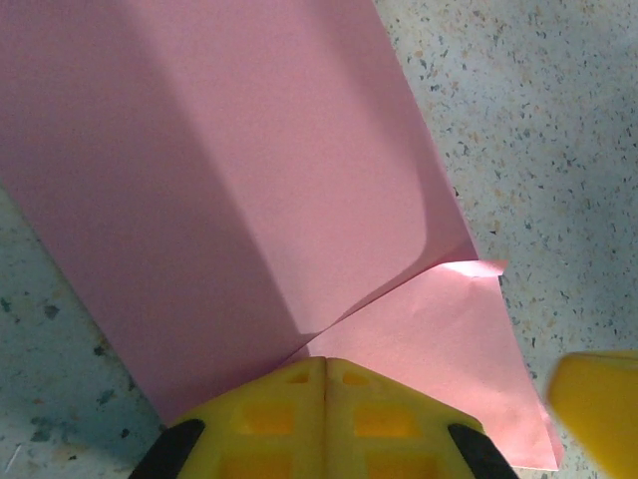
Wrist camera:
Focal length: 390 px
Pixel column 52, row 18 further away than pixel column 578, row 231? Yes or no?
=> No
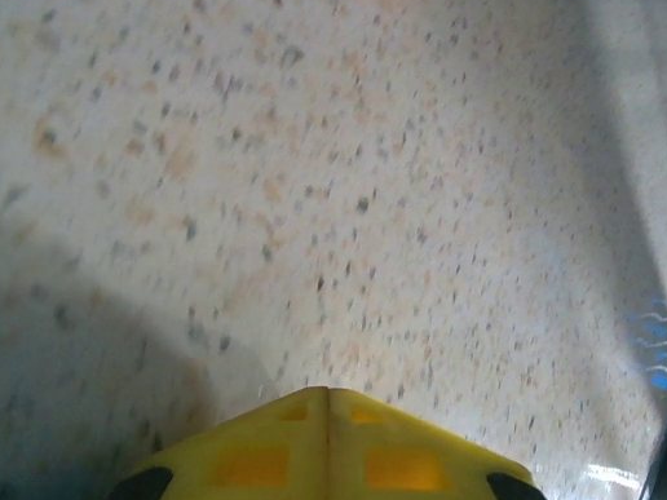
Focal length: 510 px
Pixel column 115, row 290 further away than pixel column 555, row 496? Yes or no?
=> No
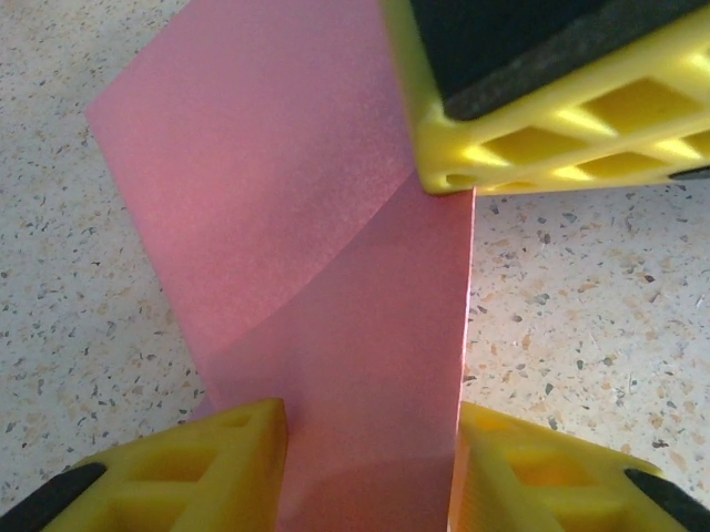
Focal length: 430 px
Pixel column 24, row 258 further away than pixel column 80, row 82? Yes or no?
=> No
